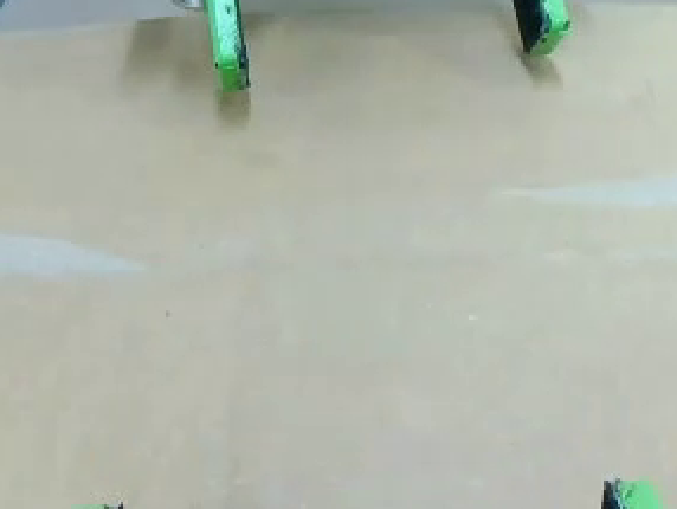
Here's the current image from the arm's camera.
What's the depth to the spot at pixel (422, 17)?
10.7 in
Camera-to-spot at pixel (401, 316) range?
7.4 in
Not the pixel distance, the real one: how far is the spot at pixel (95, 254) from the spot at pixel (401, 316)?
3.0 in
